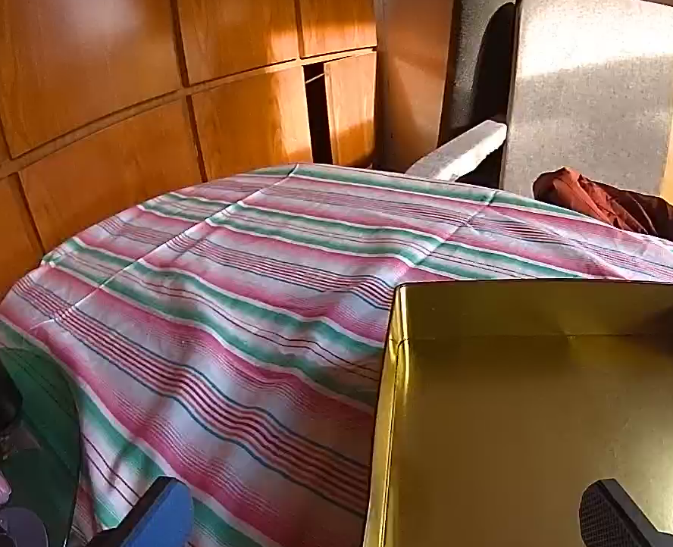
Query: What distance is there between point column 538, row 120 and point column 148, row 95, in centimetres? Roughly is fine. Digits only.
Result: 83
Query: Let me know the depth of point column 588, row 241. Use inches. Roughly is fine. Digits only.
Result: 18
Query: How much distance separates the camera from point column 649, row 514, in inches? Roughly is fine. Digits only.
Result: 8
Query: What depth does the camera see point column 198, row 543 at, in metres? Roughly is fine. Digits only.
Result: 0.22
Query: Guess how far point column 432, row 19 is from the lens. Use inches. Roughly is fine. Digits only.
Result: 49
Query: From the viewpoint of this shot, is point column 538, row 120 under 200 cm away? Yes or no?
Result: Yes
